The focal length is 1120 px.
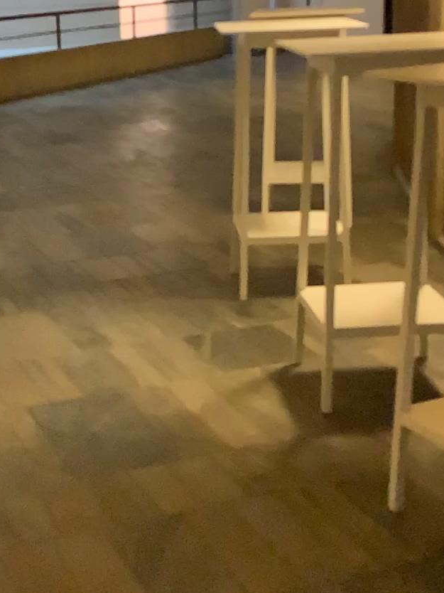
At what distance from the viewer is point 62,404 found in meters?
3.80

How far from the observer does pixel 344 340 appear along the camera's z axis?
384 centimetres

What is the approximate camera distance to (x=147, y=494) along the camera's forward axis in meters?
3.18

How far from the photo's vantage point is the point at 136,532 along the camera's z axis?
2.97m

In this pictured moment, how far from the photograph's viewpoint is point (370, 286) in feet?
13.3

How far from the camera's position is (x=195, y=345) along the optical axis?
170 inches
